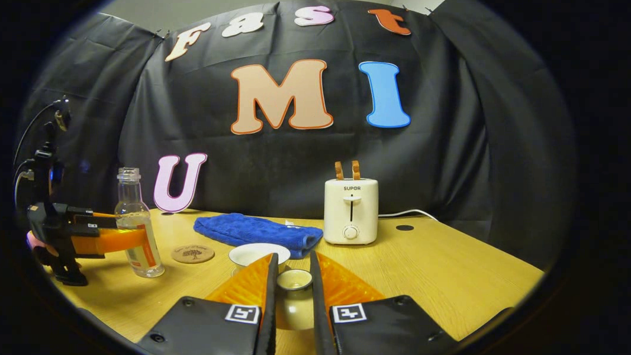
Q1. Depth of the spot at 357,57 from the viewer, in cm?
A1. Roughly 62.0 cm.

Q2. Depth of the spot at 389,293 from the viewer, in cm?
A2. Roughly 20.3 cm.

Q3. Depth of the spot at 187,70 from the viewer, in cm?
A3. Roughly 68.2 cm.

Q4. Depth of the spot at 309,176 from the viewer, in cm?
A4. Roughly 69.4 cm.

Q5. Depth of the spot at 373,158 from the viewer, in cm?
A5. Roughly 64.2 cm.

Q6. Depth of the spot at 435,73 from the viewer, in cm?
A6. Roughly 55.4 cm.

